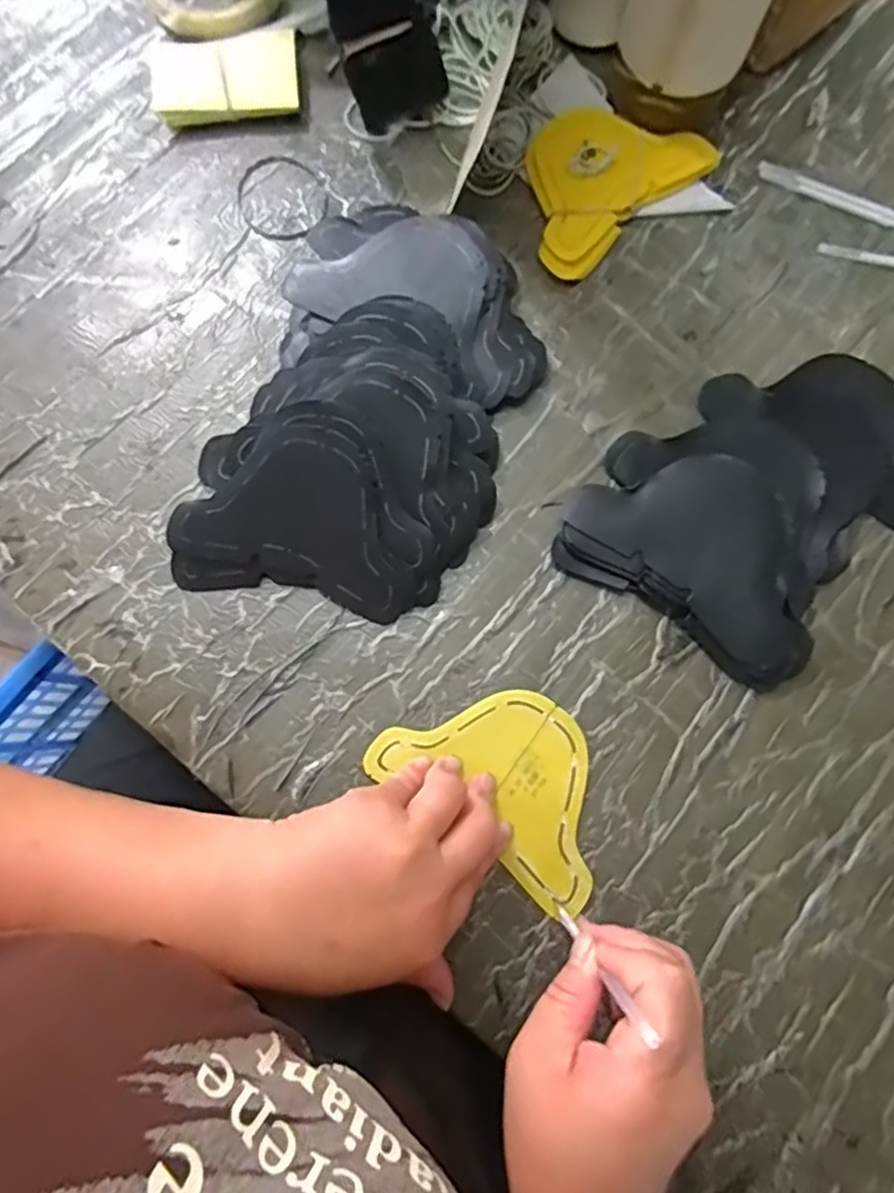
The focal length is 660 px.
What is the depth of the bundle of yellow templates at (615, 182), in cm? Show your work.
Endpoints: (542, 265), (698, 134)
True size ≈ 13.5 cm
Apparent size = √((698 − 542)² + (265 − 134)²) = 204 px
Distance from the camera = focal length × true size / apparent size = 660 × 13.5 / 204 = 43.7 cm
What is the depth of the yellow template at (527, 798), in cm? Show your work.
Endpoints: (375, 737), (588, 902)
True size ≈ 14.6 cm
Apparent size = √((588 − 375)² + (902 − 737)²) = 269 px
Distance from the camera = focal length × true size / apparent size = 660 × 14.6 / 269 = 35.8 cm
